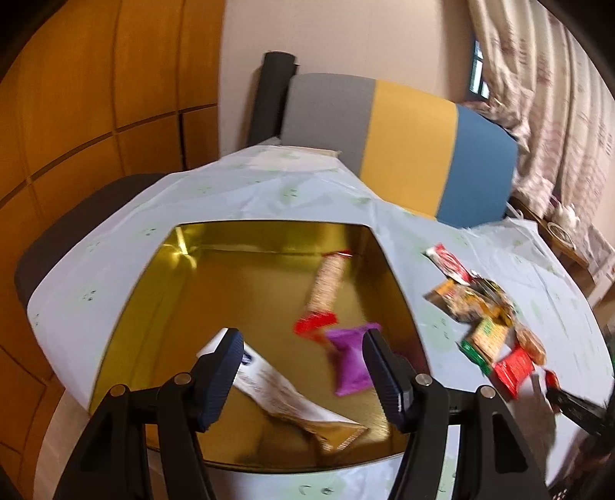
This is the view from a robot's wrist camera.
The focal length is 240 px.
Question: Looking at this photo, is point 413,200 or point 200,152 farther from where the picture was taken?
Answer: Point 200,152

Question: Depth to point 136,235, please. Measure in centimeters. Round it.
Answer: 35 cm

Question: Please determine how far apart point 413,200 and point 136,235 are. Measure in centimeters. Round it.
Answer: 100 cm

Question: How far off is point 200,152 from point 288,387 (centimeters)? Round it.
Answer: 131 cm

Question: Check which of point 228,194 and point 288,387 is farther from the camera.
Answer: Point 228,194

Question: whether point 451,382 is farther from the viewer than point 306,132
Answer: No

